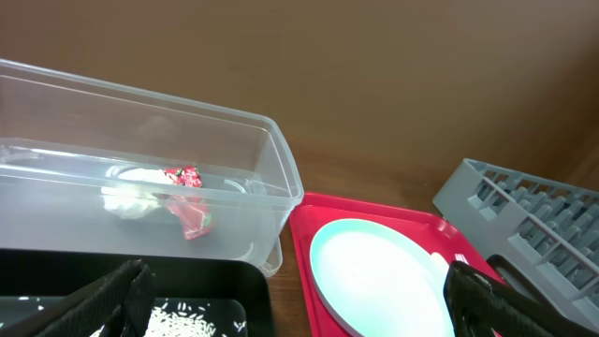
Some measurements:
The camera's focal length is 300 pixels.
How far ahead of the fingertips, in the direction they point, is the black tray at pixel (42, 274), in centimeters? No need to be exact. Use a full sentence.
For the fingertips to be even with the black tray at pixel (42, 274), the arm must advance 9 centimeters.
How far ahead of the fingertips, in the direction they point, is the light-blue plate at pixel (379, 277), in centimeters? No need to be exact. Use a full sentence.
For the fingertips to be even with the light-blue plate at pixel (379, 277), the arm must advance 20 centimeters.
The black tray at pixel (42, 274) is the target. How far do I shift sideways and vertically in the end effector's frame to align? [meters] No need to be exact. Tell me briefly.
You'd move 0.19 meters left and 0.09 meters down.
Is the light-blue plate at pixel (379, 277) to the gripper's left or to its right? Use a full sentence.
The side of the gripper that the light-blue plate at pixel (379, 277) is on is the right.
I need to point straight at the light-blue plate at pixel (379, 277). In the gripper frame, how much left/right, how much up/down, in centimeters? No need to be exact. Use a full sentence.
It's 9 centimeters right and 20 centimeters down in the gripper's frame.
